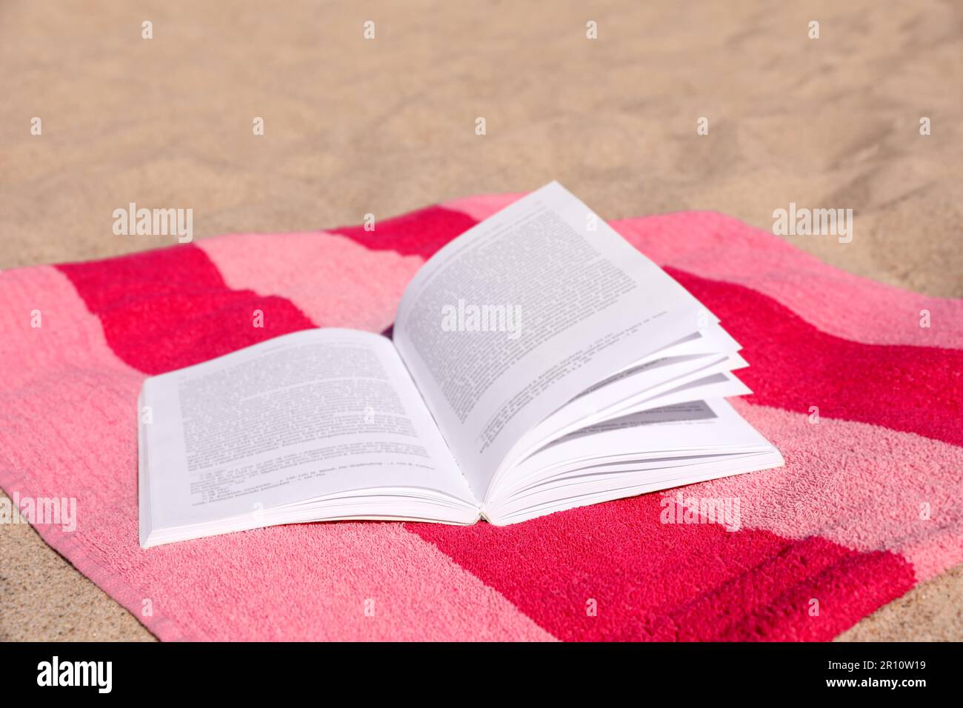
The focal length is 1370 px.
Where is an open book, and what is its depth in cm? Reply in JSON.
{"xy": [461, 394], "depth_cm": 58.0}
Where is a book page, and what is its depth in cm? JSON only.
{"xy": [289, 428], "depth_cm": 57.4}
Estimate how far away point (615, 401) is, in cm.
53.9
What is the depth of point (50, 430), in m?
0.62
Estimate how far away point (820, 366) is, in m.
0.66
